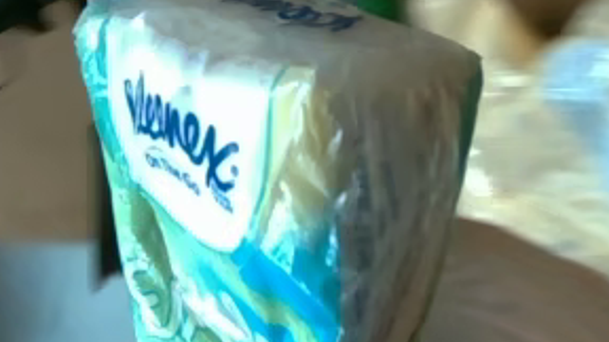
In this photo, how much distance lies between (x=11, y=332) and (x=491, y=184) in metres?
2.260

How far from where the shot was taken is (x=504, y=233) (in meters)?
0.427

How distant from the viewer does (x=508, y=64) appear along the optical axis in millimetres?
334

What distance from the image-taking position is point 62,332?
2334mm

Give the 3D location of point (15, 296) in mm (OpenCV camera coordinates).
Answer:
(-931, 408, 2295)

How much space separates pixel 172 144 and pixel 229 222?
0.049ft

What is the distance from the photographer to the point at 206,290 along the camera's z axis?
0.328 ft

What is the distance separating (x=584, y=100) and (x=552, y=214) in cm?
8.6

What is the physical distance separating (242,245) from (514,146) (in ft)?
0.848

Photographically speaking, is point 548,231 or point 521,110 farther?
point 548,231

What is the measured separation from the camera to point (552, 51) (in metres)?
0.280

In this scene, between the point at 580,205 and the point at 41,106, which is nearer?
the point at 580,205

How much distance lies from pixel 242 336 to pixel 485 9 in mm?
304

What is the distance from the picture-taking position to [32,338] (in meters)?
2.324

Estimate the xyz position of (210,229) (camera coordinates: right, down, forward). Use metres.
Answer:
(-0.012, 0.008, 0.094)

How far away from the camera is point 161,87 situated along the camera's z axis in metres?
0.095

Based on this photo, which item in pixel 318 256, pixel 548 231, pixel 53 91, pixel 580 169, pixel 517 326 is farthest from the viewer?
pixel 53 91

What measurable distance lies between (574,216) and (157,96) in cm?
25.9

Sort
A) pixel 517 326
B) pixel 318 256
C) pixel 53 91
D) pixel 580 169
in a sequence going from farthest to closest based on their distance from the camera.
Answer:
pixel 53 91, pixel 517 326, pixel 580 169, pixel 318 256

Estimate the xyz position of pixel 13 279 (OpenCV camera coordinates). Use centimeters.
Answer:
(-93.4, 35.1, 228.5)

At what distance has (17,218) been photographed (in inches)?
40.19

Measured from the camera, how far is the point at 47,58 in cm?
96.5

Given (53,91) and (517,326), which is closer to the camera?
(517,326)
